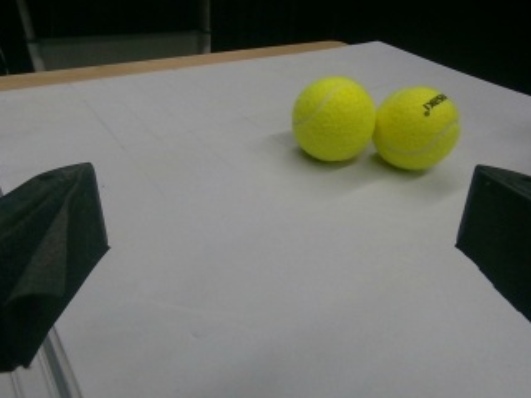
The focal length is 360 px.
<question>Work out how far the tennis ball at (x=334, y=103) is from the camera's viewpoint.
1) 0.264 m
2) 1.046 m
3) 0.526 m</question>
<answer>1</answer>
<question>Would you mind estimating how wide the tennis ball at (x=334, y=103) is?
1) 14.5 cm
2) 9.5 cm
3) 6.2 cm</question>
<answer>3</answer>
